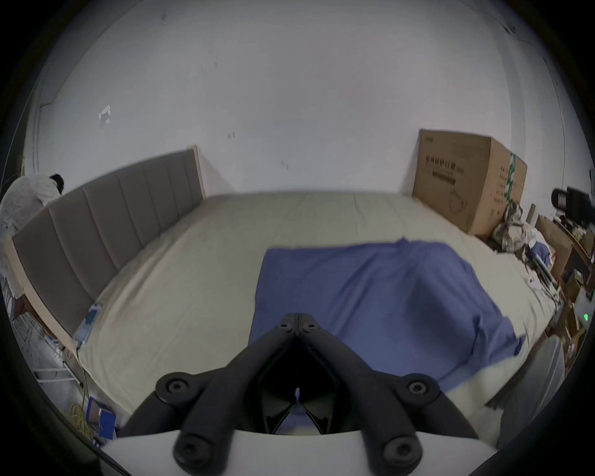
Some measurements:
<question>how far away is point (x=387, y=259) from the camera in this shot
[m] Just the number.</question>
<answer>0.456</answer>
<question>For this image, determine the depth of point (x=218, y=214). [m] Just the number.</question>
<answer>0.795</answer>
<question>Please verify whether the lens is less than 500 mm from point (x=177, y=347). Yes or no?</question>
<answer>Yes.</answer>
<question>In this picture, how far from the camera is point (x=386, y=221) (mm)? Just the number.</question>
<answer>690</answer>
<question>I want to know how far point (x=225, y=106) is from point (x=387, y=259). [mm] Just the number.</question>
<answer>1183</answer>
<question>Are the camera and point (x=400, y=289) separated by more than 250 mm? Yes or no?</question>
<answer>Yes.</answer>
